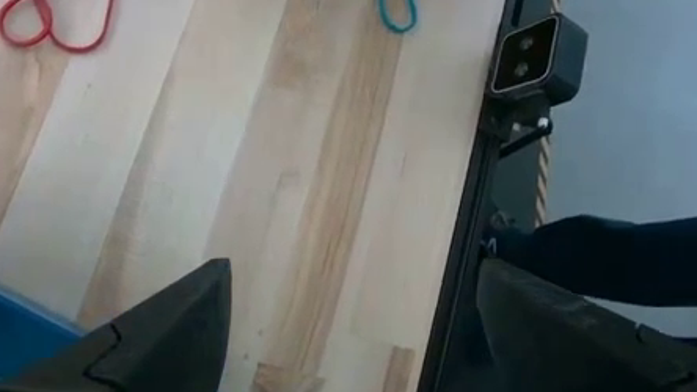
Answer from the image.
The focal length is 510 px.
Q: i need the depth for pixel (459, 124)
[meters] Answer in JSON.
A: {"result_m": 0.325}
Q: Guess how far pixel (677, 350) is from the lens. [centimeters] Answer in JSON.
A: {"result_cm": 7.0}
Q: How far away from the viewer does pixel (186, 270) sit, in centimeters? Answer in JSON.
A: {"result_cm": 24.6}
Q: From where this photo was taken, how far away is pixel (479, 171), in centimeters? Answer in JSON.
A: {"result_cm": 32.8}
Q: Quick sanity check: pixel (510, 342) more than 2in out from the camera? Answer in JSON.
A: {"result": true}
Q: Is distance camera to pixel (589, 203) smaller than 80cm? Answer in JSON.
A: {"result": false}
